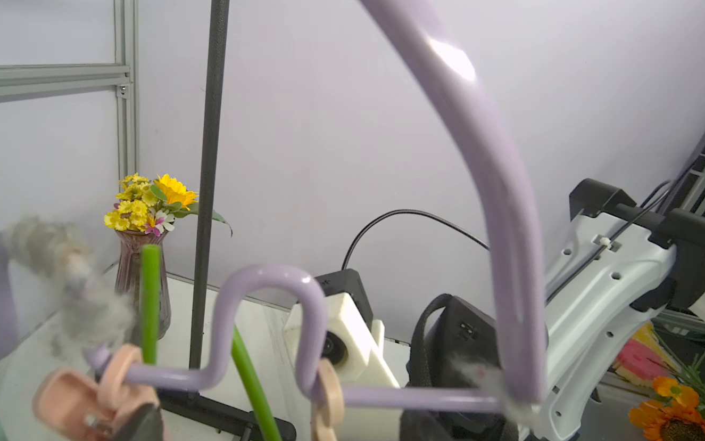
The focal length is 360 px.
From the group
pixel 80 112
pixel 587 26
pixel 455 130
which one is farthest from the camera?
pixel 587 26

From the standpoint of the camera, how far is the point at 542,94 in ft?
2.175

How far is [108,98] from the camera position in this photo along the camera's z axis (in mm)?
622

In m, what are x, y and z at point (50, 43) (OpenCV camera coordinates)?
(-0.458, -0.253, 0.469)

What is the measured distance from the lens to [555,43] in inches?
25.03

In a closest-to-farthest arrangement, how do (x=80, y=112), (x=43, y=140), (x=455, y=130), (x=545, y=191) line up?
(x=455, y=130), (x=43, y=140), (x=80, y=112), (x=545, y=191)

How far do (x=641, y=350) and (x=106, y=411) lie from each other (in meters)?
1.098

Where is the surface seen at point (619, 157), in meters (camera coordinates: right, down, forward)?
(0.433, -0.098, 0.697)

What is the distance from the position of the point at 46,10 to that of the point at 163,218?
333mm

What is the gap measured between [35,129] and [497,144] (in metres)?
0.664

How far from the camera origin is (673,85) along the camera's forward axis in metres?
0.658

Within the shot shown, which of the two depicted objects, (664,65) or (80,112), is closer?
(80,112)

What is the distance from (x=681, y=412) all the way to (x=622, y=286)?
1.807 ft

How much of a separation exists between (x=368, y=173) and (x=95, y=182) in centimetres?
54.2

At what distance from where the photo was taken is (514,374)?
9.5 cm

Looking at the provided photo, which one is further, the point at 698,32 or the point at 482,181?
the point at 698,32

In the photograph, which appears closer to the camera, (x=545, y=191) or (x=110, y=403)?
(x=110, y=403)

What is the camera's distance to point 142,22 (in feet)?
2.040

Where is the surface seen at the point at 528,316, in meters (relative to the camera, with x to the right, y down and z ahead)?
(0.036, 0.019, 0.085)

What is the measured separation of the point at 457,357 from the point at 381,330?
0.080m

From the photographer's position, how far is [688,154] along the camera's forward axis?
69.4 cm

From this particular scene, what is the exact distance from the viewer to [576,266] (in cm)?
36.0

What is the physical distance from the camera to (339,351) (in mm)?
164
